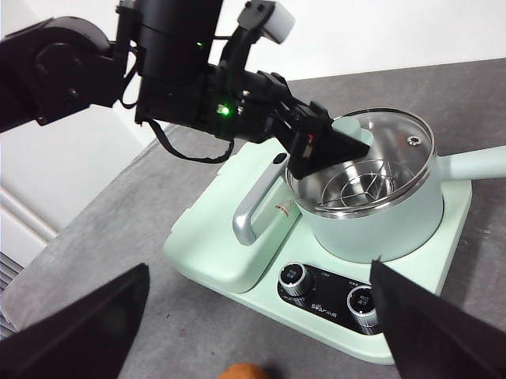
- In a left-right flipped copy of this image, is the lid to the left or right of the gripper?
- left
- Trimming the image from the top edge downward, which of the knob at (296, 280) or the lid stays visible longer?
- the knob
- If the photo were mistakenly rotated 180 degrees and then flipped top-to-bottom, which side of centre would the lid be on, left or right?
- left
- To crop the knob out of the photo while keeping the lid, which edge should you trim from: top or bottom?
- bottom
